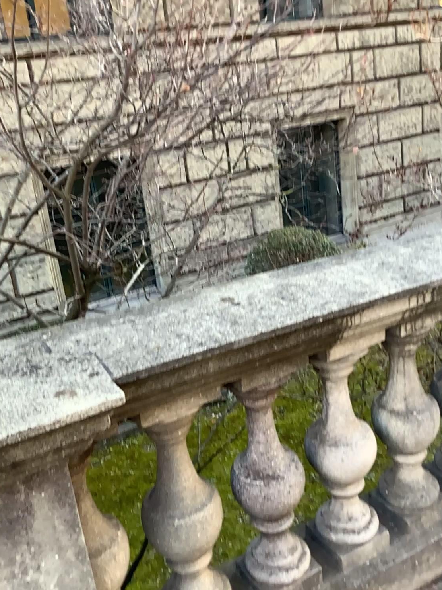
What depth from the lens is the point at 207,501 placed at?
1567 millimetres

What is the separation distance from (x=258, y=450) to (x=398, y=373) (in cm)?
53

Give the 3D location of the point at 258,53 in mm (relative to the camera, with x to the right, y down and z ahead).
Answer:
(124, -798, 2045)

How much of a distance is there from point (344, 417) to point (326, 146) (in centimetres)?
105

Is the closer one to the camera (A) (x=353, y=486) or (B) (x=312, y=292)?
(B) (x=312, y=292)

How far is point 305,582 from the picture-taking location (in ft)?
5.85

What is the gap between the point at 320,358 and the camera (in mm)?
1604

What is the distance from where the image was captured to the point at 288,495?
1692 millimetres

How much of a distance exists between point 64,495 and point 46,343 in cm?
30

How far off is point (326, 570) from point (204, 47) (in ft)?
5.11

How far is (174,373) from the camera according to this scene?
1.34 metres

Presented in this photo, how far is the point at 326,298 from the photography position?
1484 mm

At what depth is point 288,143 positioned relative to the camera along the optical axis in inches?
90.9

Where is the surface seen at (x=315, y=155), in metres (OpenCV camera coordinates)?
(0.35, -0.53, 2.34)

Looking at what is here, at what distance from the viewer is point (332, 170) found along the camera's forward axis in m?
2.36

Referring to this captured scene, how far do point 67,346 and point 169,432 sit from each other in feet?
1.07

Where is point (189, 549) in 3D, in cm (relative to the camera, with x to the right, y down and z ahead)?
(-7, 61, 156)

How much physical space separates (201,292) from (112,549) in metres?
0.61

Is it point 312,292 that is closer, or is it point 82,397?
point 82,397

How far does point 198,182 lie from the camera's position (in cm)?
177

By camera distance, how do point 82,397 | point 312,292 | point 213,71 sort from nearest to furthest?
point 82,397 → point 312,292 → point 213,71

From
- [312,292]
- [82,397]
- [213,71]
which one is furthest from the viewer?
[213,71]
